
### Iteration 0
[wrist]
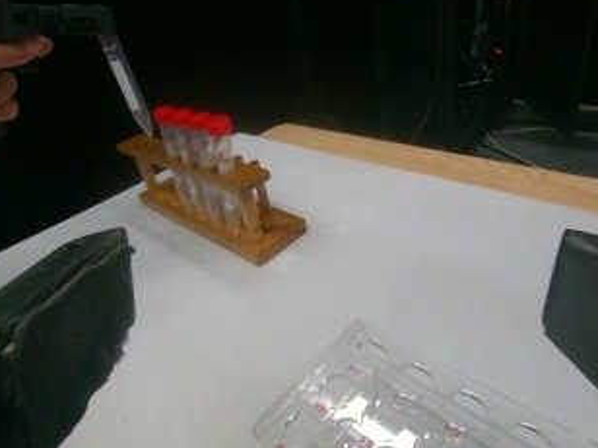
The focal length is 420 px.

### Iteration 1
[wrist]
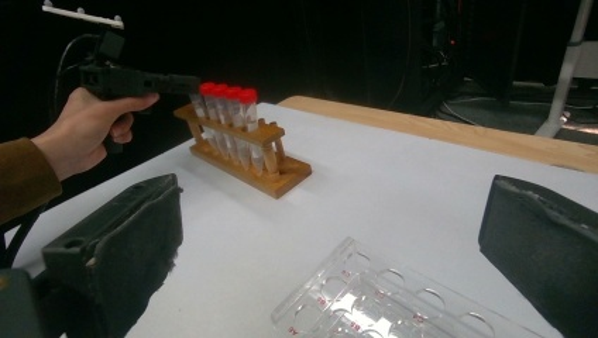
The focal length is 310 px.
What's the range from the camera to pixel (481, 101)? about 1792 millimeters
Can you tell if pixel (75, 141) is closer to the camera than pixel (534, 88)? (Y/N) Y
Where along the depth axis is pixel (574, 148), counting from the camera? about 387 millimeters
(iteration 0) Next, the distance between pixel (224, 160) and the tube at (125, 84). about 132 millimeters
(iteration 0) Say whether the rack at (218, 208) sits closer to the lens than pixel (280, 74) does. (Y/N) Y
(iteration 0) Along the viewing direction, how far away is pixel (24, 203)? about 922 millimeters
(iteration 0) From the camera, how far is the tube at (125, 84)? about 402 millimeters
